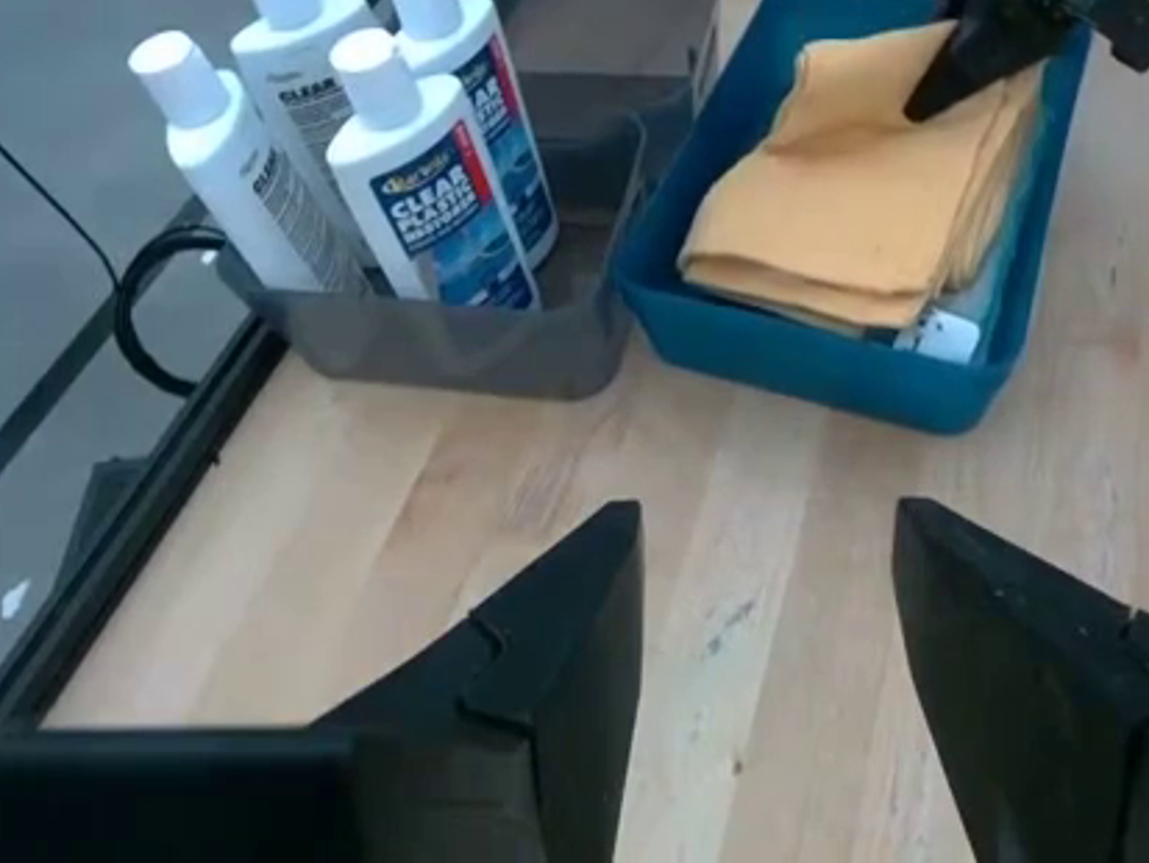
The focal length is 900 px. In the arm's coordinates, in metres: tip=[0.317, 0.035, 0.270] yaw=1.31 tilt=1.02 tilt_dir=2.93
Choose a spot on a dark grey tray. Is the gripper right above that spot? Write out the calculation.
Dark grey tray: at (449, 338)
Where the gripper would land: below the image
Error right in the image ≈ -0.136 m
Error up in the image ≈ 0.224 m
Image right, in the arm's axes = (cos(yaw), sin(yaw)) = (cos(1.31), sin(1.31)) = (0.258, 0.966)
Image up, in the arm's axes = (-sin(yaw), cos(yaw)) = (-0.966, 0.258)
Move = error right * image right + error up * image up = -0.136 * (0.258, 0.966) + 0.224 * (-0.966, 0.258) = (-0.251, -0.074) m
New position = tip + move = (0.317, 0.035) + (-0.251, -0.074) = (0.066, -0.039) m
Length of the move = sqrt((-0.251)^2 + (-0.074)^2) = 0.262 m
Lined up (within 0.02 m)? 0.262 >= 0.02, so no
